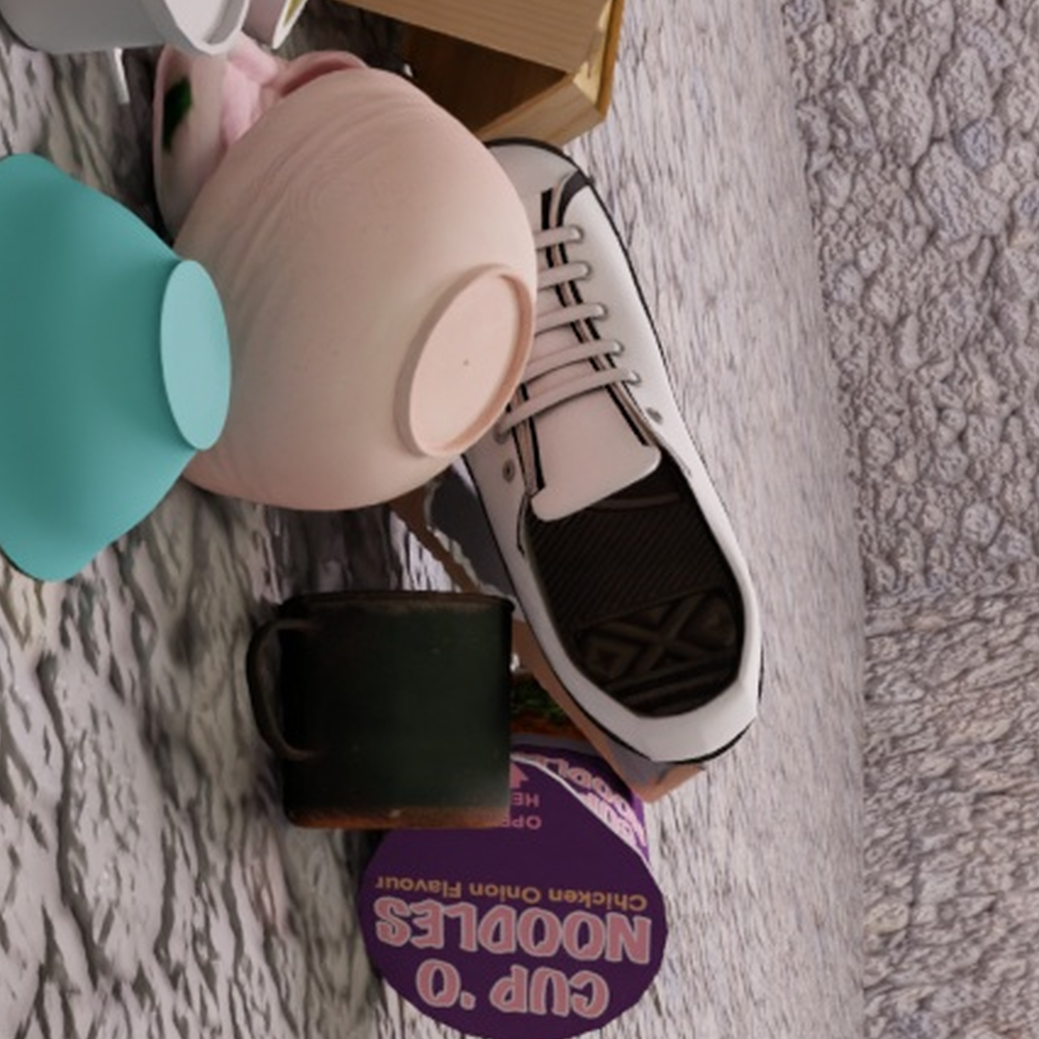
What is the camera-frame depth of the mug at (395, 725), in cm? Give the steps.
Edge pixels: (250, 706), (510, 706)
Real span parallel to the image plane ≈ 9.3 cm
Span in the image = 510 − 250 = 260 px
Focal length ≈ 2240 px
Distance = focal length × real span / span in the image = 2240 × 9.3 / 260 = 80.1 cm
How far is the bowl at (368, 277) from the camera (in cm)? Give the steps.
Edge pixels: (343, 54), (343, 511)
Real span parallel to the image plane ≈ 15.0 cm
Span in the image = 511 − 54 = 457 px
Distance = focal length × real span / span in the image = 2240 × 15.0 / 457 = 73.5 cm
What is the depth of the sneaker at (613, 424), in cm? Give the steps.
Edge pixels: (490, 143), (723, 753)
Real span parallel to the image plane ≈ 23.6 cm
Span in the image = √((723 − 490)² + (753 − 143)²) = 653 px
Distance = focal length × real span / span in the image = 2240 × 23.6 / 653 = 81.0 cm
